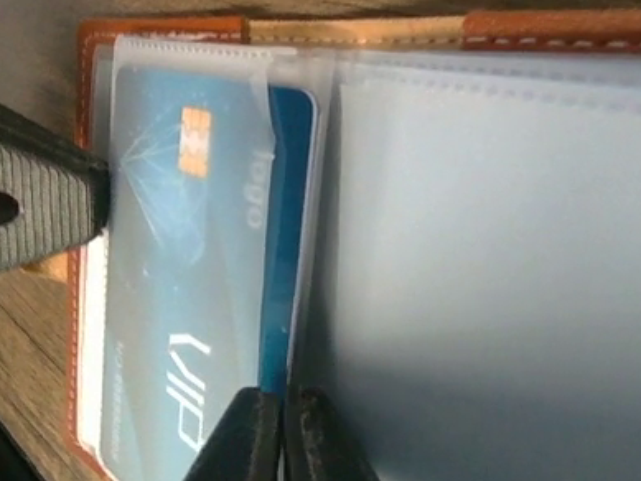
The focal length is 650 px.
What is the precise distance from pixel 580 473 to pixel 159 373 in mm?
77

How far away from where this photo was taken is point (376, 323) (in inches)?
3.43

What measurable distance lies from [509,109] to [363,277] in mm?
30

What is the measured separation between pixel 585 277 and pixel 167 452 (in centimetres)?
8.8

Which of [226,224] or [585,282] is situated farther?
[226,224]

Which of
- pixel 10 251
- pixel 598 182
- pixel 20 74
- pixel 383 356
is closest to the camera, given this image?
pixel 598 182

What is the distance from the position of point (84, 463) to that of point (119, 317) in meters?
0.062

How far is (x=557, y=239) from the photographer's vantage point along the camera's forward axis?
0.225 ft

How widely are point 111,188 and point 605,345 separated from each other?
0.095 metres

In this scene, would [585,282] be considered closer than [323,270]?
Yes

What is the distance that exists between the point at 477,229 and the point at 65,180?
0.081m

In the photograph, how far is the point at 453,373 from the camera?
8.0cm

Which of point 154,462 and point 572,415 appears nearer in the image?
point 572,415

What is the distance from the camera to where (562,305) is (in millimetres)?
70

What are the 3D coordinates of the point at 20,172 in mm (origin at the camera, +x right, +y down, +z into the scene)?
(-57, -13, 118)

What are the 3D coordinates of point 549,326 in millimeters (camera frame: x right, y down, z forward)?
(24, 9, 71)

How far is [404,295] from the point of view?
3.27 inches

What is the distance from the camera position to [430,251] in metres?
0.080

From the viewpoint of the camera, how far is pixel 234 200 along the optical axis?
0.099 meters

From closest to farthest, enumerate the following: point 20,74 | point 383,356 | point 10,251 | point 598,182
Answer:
point 598,182
point 383,356
point 10,251
point 20,74

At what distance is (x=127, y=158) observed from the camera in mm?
121

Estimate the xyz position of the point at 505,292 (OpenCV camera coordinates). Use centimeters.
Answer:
(2.0, 0.6, 7.4)

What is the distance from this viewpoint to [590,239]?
2.61 inches
